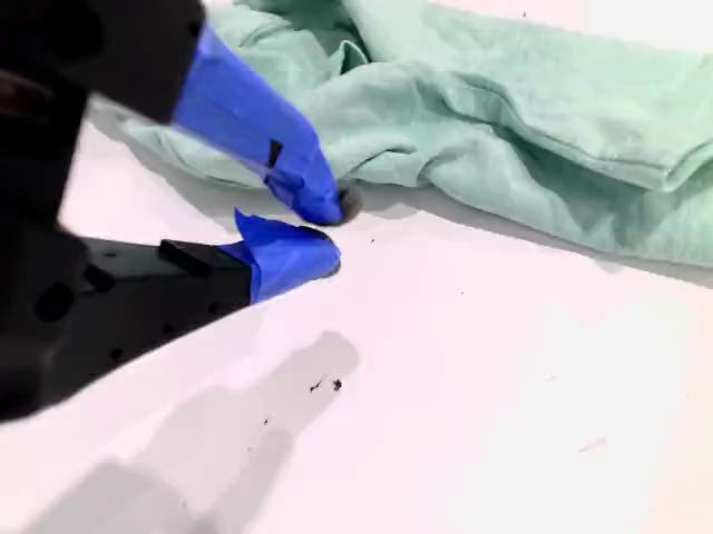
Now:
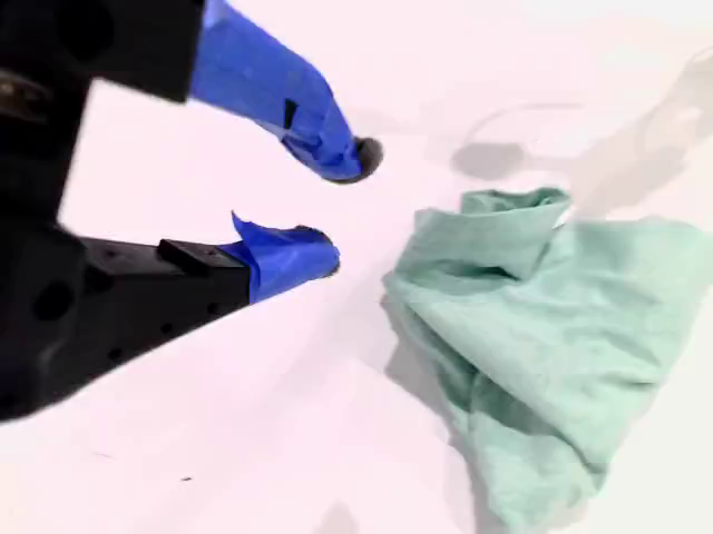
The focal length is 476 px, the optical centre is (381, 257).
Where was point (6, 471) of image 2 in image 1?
out of view
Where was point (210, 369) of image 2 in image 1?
out of view
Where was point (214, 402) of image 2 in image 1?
out of view
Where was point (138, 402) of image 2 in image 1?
out of view
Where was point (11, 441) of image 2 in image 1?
out of view
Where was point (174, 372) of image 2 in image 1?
out of view
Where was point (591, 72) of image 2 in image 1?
out of view
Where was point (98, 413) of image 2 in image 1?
out of view
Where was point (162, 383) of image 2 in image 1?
out of view
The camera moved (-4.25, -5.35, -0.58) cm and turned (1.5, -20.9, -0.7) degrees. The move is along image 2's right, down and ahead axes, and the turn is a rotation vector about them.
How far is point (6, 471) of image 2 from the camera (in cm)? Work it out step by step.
Match in image 1: out of view, so can't triangulate
Estimated depth ≈ 27.2 cm
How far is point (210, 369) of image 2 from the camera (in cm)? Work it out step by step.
Match in image 1: out of view, so can't triangulate
Estimated depth ≈ 27.2 cm
